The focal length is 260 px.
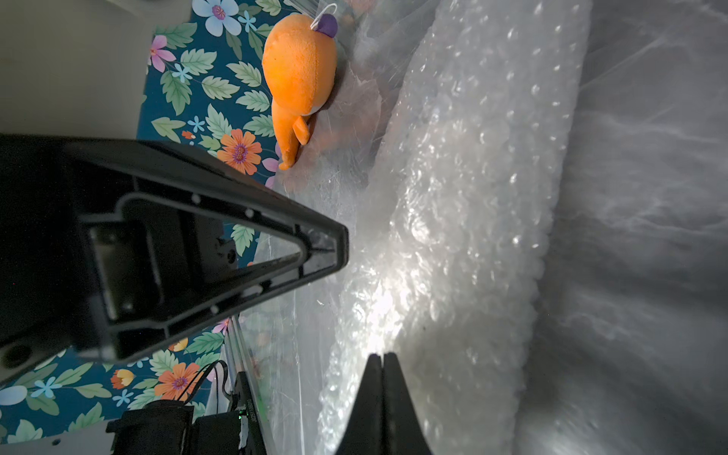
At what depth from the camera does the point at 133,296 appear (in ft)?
0.25

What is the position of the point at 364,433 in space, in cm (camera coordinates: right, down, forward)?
(-0.3, 4.9, 6.3)

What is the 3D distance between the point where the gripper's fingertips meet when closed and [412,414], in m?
0.04

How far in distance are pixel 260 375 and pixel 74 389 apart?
403 millimetres

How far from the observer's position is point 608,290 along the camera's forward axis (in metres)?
0.10

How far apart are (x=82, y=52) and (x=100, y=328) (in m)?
0.08

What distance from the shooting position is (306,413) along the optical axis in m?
0.26

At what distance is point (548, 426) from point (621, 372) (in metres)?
0.04

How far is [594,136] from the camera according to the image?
115mm

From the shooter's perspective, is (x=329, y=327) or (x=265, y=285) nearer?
(x=265, y=285)

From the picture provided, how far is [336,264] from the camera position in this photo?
0.283 ft

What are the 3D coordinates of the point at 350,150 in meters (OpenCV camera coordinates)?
(-0.029, -0.081, 0.311)

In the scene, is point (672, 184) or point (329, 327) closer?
point (672, 184)

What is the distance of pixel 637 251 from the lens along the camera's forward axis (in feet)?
0.32

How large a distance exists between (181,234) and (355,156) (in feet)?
0.74

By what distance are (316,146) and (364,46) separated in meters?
0.15

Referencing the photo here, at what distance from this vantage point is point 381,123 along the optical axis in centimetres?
26.8

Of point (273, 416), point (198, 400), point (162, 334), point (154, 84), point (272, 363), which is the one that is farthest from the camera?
point (198, 400)

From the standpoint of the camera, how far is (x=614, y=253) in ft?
0.34

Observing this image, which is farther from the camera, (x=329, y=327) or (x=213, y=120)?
(x=213, y=120)

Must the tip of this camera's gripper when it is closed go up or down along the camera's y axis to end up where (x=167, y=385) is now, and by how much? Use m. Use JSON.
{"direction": "down", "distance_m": 0.286}

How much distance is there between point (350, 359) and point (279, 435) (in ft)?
0.89

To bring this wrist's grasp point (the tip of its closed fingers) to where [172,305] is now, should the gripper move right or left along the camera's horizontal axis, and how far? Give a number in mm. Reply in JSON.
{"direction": "left", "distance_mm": 68}

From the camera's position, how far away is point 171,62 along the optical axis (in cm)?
50.4

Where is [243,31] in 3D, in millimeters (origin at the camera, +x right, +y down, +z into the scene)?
(-296, -397, 567)

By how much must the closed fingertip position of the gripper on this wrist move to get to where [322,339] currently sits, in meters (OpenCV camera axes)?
(-0.055, 0.064, 0.170)

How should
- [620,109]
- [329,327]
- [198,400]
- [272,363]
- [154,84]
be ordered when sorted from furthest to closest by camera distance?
[198,400] → [154,84] → [272,363] → [329,327] → [620,109]
